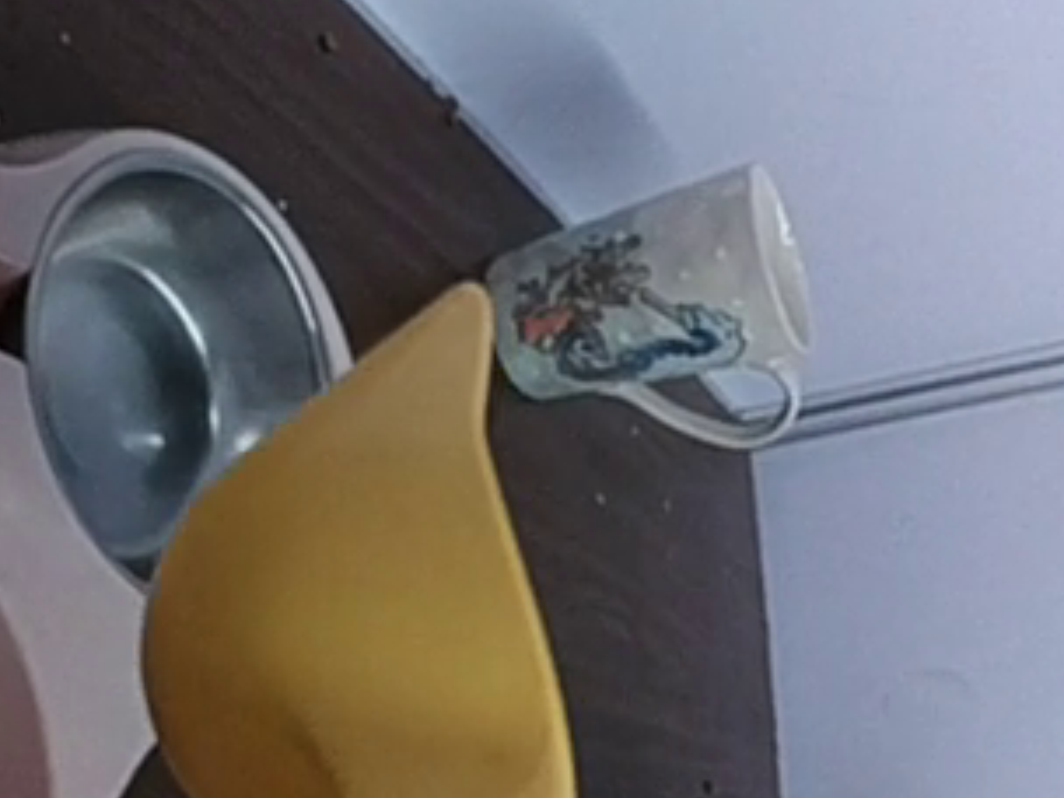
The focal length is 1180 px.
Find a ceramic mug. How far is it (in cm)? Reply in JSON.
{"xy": [677, 288], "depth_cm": 50.0}
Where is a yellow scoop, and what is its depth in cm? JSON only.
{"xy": [351, 684], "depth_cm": 11.1}
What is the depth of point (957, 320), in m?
0.846
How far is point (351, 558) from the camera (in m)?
0.118
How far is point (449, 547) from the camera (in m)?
0.116
